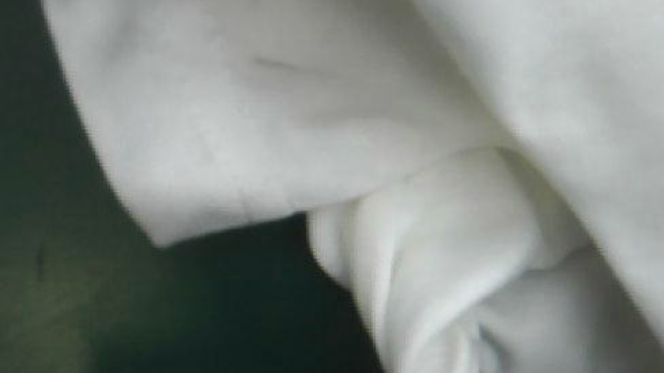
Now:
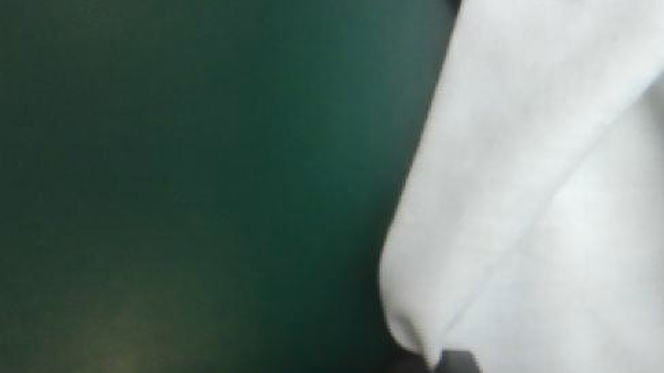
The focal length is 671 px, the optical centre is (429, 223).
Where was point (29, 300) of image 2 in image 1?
out of view
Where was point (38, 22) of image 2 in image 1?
out of view
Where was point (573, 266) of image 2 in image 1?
out of view
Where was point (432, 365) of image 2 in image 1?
on the gripper
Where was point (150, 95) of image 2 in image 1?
out of view
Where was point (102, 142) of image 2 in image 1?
out of view
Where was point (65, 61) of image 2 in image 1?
out of view
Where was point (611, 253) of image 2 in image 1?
out of view
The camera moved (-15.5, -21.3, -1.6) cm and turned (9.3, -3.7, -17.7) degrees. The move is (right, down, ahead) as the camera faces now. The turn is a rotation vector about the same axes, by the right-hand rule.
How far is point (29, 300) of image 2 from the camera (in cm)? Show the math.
In image 1: out of view, so can't triangulate
Depth ≈ 12.1 cm
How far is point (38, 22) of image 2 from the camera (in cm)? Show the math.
In image 1: out of view, so can't triangulate
Depth ≈ 12.3 cm
